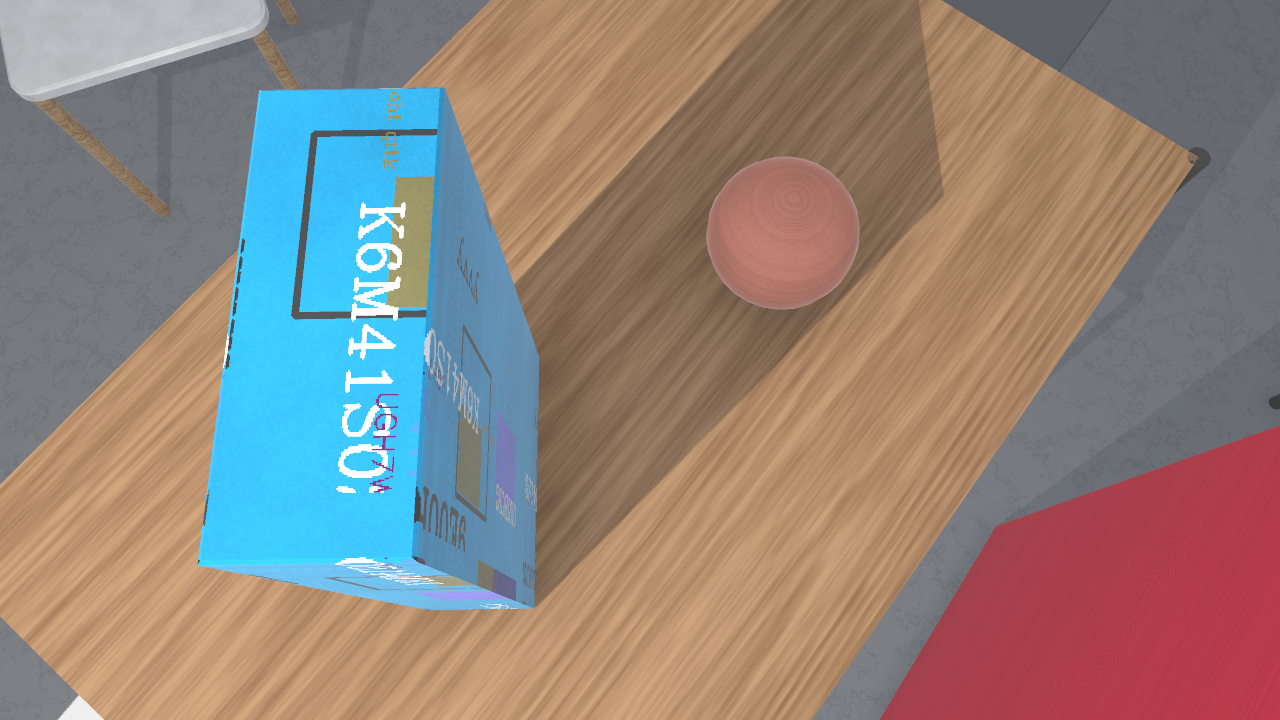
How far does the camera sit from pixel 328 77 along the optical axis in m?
2.07

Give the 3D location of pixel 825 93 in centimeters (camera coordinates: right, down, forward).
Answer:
(8.0, -11.5, 39.4)

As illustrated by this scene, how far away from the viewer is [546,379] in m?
0.35

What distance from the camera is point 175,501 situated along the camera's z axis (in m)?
0.34

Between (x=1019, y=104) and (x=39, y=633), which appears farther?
(x=1019, y=104)

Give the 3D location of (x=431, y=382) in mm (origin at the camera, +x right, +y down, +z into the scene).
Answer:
(-39, 4, 170)

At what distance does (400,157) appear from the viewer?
181 mm

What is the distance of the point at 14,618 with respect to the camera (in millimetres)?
329

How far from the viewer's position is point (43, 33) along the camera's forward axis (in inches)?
61.35

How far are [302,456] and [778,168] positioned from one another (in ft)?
0.70

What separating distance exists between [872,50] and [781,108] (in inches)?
2.00

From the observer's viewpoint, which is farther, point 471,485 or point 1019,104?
point 1019,104

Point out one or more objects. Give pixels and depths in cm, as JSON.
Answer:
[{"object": "ball", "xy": [783, 233], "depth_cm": 31.5}]

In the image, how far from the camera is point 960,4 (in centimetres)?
131.4

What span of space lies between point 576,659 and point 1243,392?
6.414 ft

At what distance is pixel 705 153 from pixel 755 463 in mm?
134

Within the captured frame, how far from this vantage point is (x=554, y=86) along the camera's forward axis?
39.6 cm

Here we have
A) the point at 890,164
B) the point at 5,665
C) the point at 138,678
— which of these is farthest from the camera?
the point at 5,665
